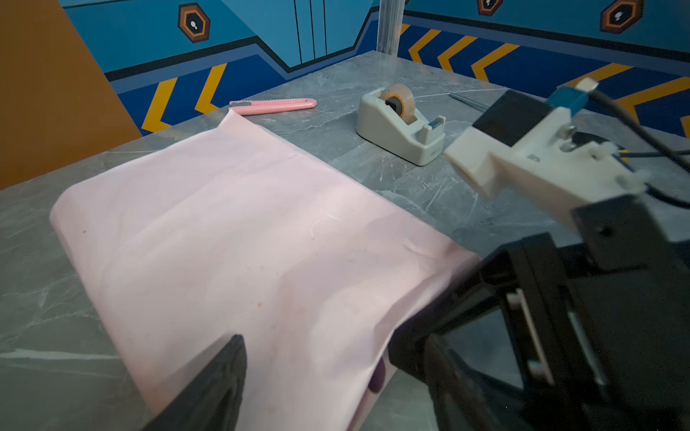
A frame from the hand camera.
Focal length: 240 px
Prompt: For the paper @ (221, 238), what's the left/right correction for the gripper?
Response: 70 mm left

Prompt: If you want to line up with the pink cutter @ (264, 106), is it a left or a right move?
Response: left

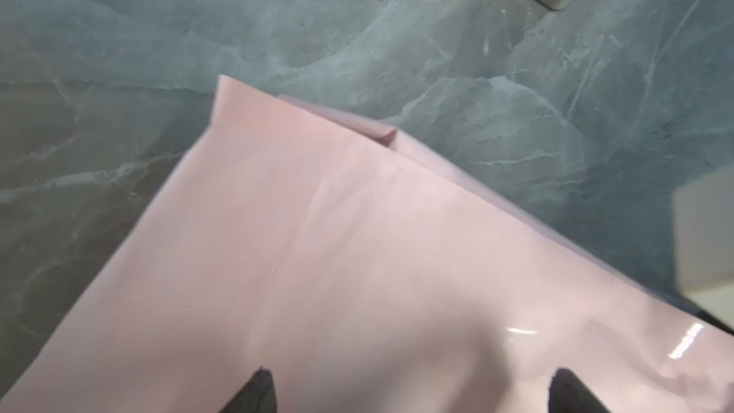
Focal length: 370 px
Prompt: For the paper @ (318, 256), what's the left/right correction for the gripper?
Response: 29 mm left

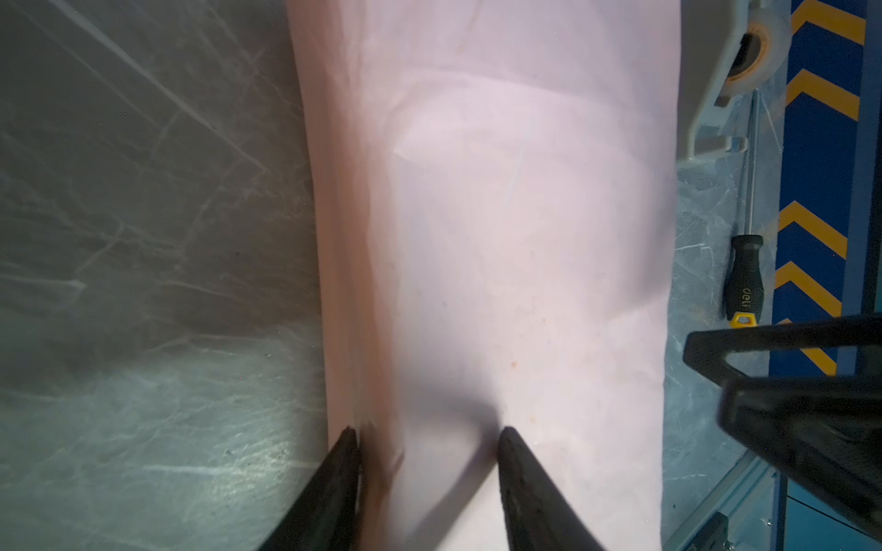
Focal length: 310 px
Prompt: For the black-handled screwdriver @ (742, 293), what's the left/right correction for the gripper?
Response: 340 mm right

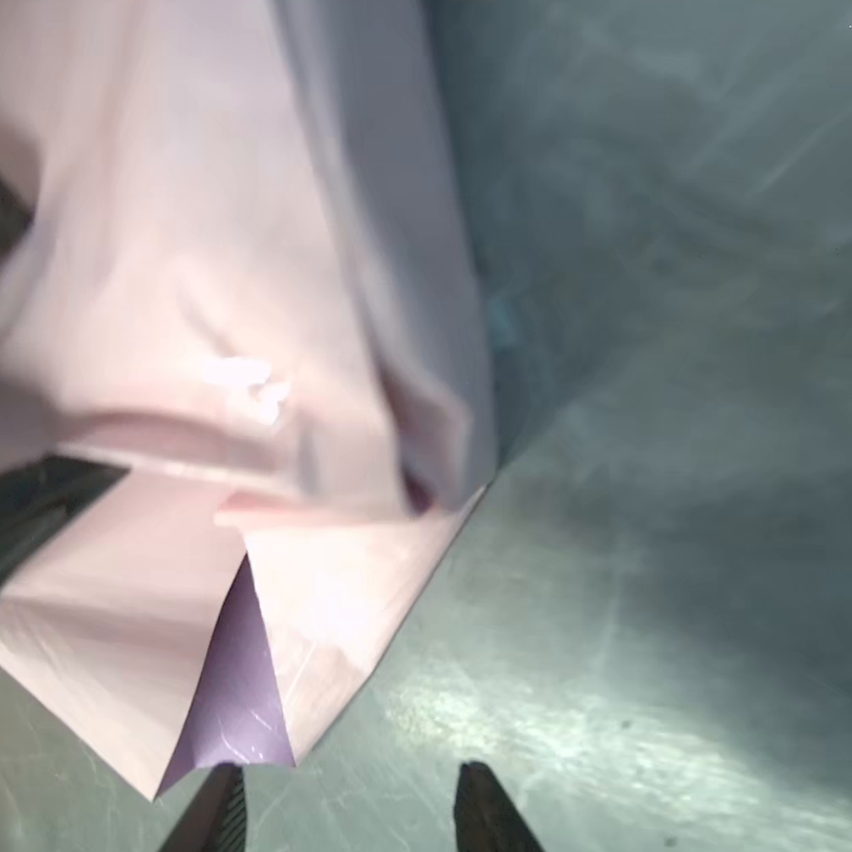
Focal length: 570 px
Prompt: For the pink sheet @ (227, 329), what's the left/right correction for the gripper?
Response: 14 mm left

